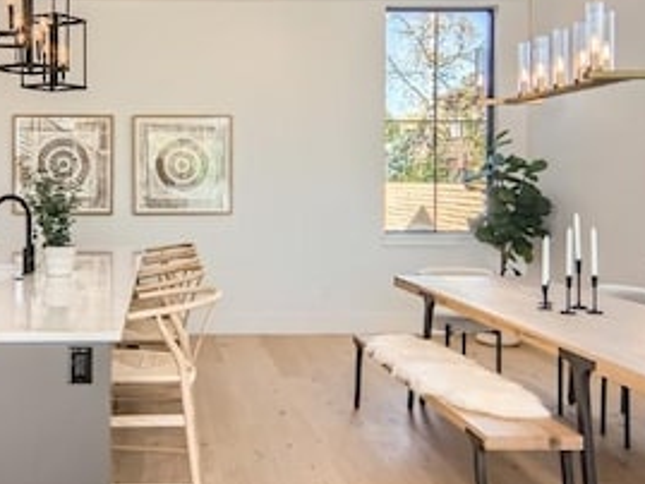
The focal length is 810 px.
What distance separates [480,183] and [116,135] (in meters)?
3.18

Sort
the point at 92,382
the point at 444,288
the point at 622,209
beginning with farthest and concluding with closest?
the point at 622,209 → the point at 444,288 → the point at 92,382

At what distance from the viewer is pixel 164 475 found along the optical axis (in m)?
3.73

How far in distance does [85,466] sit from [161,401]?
6.84 feet

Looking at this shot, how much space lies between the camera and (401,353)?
164 inches

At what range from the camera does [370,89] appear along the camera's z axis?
23.4ft

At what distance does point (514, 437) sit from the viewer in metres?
3.18

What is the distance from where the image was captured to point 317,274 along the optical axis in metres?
7.17

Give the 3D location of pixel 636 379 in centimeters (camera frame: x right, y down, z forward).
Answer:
(100, 44, 298)

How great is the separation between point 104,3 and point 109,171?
4.71 ft

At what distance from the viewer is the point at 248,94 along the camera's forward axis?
692cm

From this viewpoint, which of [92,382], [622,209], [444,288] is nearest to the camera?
[92,382]

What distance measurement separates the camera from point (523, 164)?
22.5 ft

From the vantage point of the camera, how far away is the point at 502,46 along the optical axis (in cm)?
739

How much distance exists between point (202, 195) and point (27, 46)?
3699 mm

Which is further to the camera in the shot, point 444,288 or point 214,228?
point 214,228

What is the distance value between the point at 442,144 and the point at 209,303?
481cm

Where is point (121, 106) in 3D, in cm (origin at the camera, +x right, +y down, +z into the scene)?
(-170, -115, 667)

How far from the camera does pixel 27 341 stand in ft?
7.87

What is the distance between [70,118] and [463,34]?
3.52 metres

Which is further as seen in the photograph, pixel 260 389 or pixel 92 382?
pixel 260 389

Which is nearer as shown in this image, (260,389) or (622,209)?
(260,389)

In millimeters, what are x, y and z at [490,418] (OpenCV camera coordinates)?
(607, 656, 3346)
